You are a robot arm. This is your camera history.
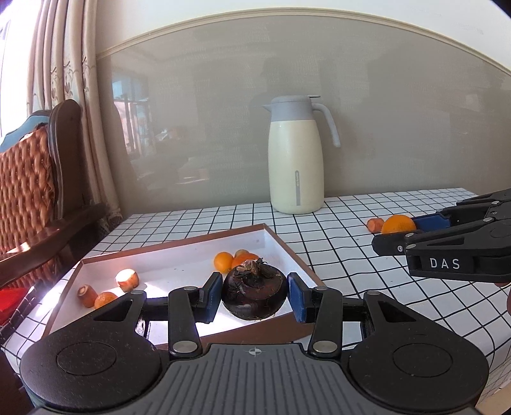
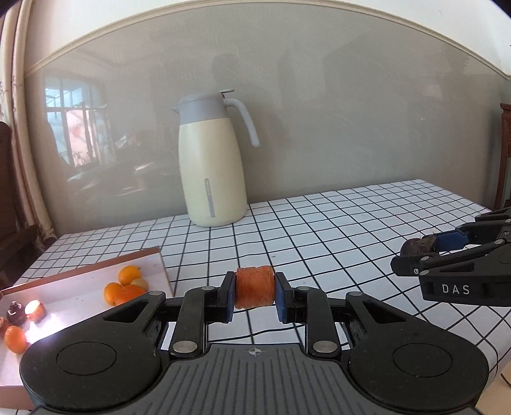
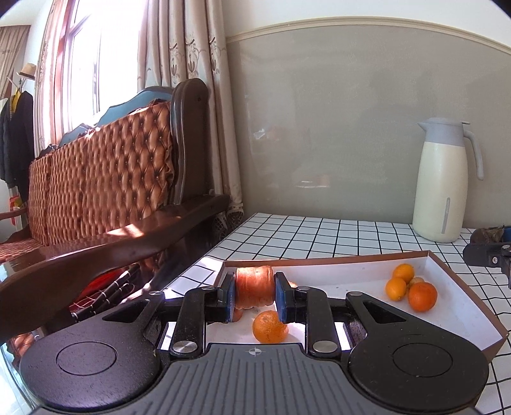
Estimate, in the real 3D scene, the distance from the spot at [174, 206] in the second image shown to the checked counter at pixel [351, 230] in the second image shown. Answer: 44cm.
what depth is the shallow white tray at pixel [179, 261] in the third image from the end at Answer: 38cm.
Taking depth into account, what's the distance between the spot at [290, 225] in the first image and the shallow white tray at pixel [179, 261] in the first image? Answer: 25cm.
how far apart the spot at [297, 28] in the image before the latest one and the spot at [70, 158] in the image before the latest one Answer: 71cm.
